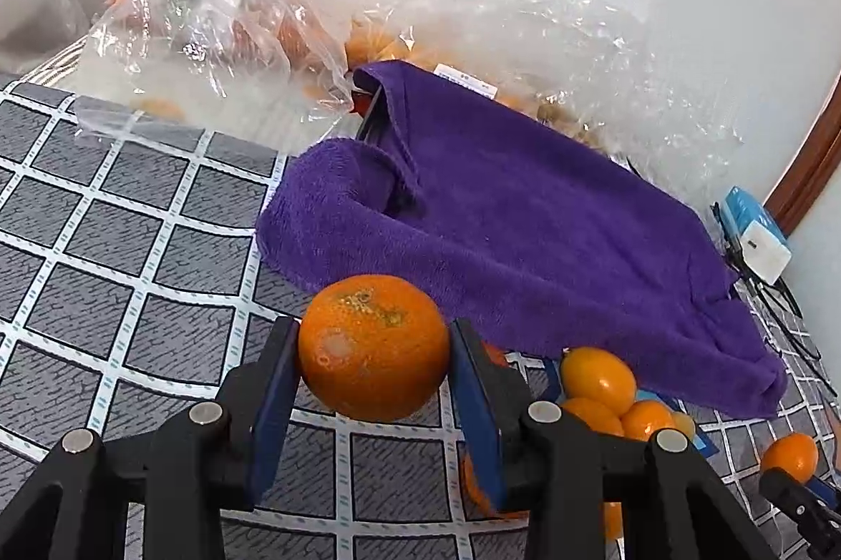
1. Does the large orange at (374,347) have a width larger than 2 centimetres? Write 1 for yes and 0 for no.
1
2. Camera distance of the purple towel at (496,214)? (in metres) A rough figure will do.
Around 0.27 metres.
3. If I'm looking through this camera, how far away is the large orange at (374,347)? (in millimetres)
The depth is 100 millimetres.
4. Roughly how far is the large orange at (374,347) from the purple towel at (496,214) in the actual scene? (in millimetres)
Roughly 189 millimetres.
